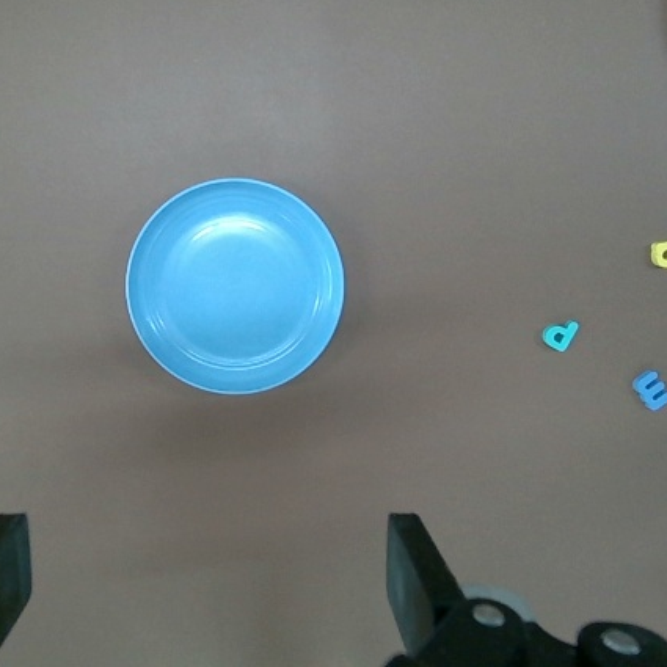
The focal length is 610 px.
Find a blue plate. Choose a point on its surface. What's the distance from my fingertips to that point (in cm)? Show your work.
Where the fingertips would meet: at (209, 527), depth ≈ 16.4 cm
Blue plate: at (234, 283), depth ≈ 56.7 cm
Ahead = object depth - fingertip depth = 56.7 - 16.4 = 40.3 cm
Right of the fingertips ≈ -0.2 cm
Down from the fingertips ≈ -7.5 cm
Distance = √(ahead² + right² + down²) = √(40.3² + (-0.2)² + (-7.5)²) = 41.0 cm
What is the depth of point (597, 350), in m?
0.590
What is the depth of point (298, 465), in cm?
60.1
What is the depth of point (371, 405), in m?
0.593
